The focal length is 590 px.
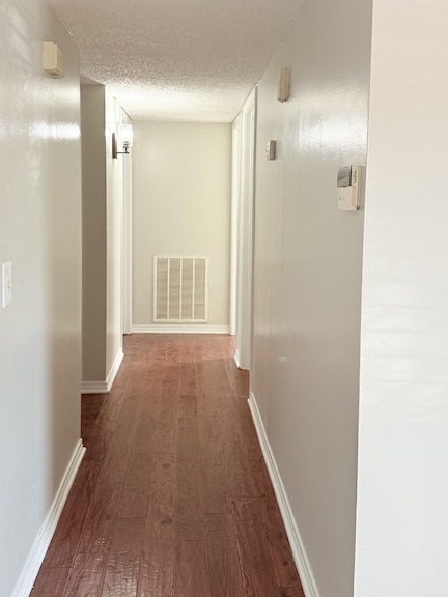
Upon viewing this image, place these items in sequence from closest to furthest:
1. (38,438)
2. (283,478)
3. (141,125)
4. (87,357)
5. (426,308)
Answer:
(426,308) → (38,438) → (283,478) → (87,357) → (141,125)

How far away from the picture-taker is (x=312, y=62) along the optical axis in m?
2.04

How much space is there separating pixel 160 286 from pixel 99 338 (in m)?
1.96

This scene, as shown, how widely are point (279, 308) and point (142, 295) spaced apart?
3.47 m

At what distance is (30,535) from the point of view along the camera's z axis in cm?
216

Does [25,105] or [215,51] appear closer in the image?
[25,105]

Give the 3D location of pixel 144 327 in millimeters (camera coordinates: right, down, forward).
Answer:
(-816, 285, 6090)

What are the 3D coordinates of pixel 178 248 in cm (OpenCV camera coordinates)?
(-47, -52, 605)

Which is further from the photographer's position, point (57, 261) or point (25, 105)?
point (57, 261)

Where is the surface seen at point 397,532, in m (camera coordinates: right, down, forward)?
(0.43, 0.58, 1.55)

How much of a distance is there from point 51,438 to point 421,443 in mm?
1543

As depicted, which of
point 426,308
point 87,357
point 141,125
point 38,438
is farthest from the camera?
point 141,125

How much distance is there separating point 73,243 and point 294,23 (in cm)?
142

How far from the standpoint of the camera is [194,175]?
5987mm

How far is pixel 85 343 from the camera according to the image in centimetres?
414

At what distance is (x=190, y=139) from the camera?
5930mm

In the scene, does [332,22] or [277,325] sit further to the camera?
[277,325]

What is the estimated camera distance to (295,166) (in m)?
2.39

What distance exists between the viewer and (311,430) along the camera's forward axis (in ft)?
6.75

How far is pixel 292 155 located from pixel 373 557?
1524 mm

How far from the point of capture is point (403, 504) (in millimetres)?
1545

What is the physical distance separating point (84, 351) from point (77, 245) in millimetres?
1397

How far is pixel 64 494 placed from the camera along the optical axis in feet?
8.90
